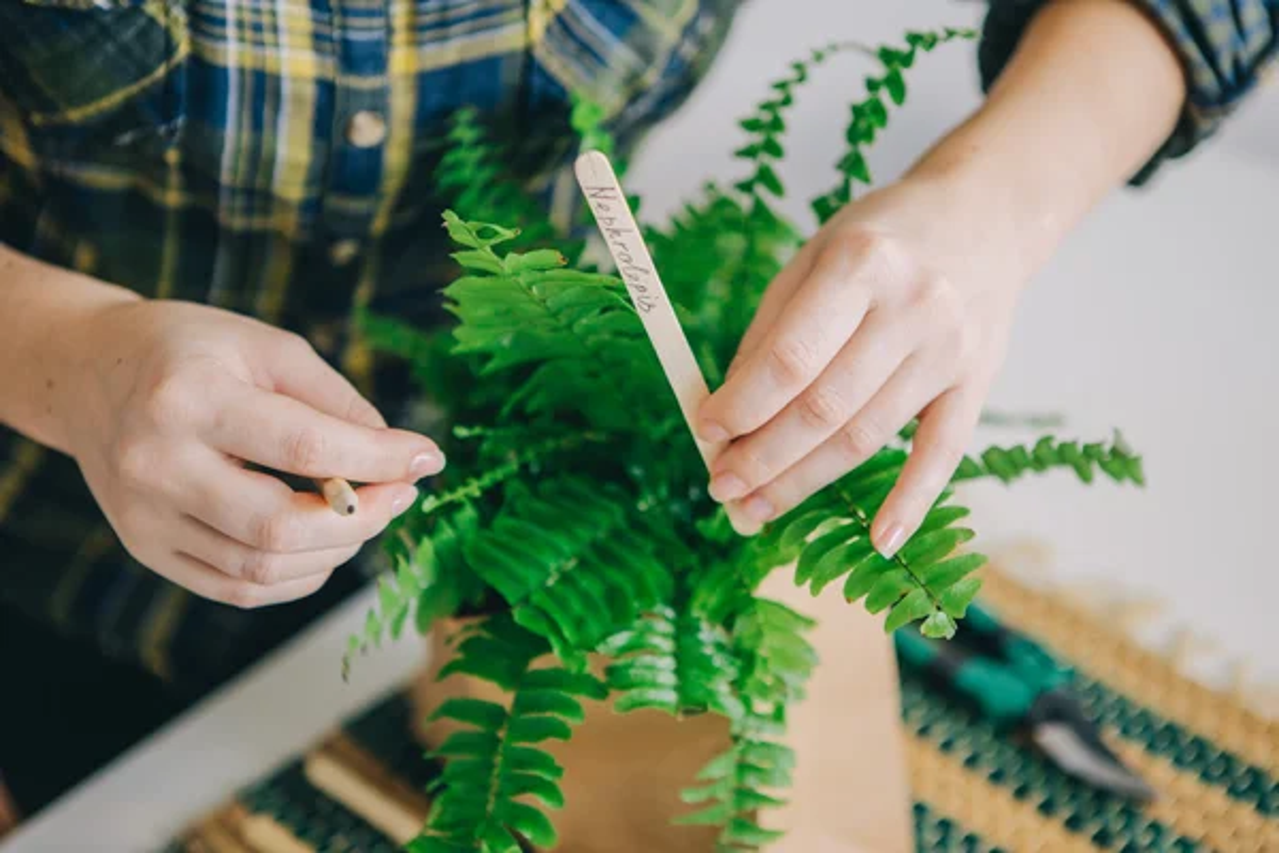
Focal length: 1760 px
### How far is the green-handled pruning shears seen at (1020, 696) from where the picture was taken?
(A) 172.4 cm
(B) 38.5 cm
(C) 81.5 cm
(C)

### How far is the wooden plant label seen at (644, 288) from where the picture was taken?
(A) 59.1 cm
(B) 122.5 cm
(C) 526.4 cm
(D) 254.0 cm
(A)

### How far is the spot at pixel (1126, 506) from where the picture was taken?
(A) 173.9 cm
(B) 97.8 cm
(B)

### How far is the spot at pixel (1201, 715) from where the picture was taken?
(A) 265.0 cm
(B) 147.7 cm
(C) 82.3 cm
(C)

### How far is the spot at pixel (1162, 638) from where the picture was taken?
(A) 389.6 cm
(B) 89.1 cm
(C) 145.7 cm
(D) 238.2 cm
(B)

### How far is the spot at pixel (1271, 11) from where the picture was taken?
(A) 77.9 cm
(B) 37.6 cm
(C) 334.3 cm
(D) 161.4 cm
(A)

